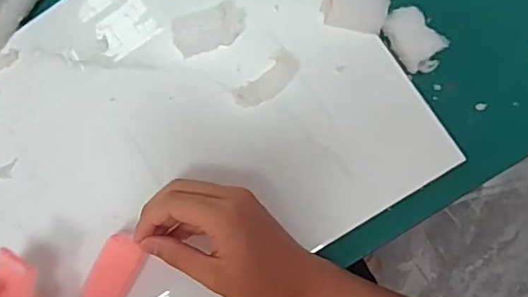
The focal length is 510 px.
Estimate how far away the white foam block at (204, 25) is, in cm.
41.6
